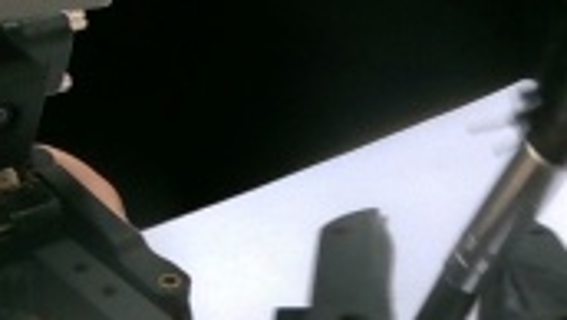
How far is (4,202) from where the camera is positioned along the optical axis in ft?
0.576

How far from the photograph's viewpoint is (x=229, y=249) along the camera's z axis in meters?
0.449

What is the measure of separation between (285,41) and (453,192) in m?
0.461

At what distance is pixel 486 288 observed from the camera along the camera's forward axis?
0.085m

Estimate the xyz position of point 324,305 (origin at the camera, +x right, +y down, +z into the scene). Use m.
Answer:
(0.005, 0.017, 0.081)

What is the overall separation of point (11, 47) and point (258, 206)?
1.094 ft

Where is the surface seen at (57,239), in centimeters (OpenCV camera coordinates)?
(-5.4, 2.0, 18.1)

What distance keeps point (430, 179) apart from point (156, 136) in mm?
413

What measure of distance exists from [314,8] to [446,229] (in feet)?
1.714

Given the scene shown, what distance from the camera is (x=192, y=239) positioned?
0.472 m

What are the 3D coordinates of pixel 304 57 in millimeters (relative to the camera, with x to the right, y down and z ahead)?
(29, -123, 889)

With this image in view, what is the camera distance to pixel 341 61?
0.920 meters

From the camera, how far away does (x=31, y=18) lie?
0.566 feet

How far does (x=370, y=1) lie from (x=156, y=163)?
1.116 ft

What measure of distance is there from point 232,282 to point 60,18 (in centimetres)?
25.8

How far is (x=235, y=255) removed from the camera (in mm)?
441

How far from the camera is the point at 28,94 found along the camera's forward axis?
0.167 meters

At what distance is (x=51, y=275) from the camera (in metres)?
0.171
